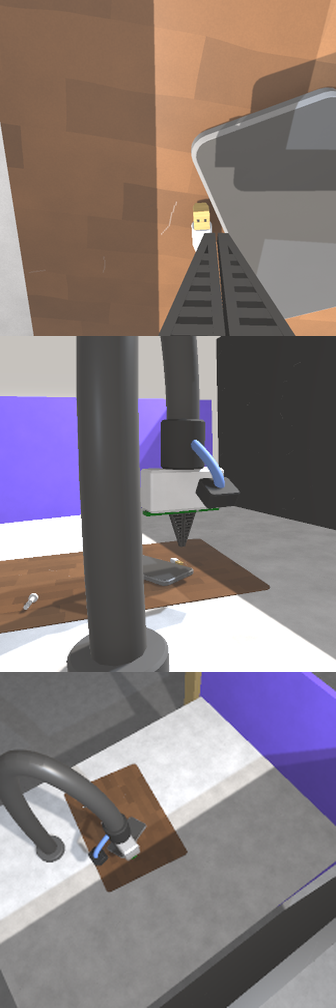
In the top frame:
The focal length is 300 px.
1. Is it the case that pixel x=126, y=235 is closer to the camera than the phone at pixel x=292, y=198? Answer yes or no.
No
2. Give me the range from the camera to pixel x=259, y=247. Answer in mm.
157 mm
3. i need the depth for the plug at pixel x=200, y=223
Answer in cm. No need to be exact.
15 cm
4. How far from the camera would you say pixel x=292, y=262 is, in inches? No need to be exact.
6 in
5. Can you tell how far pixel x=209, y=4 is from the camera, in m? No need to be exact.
0.11 m
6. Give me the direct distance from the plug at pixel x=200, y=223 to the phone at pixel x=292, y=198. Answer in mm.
46 mm
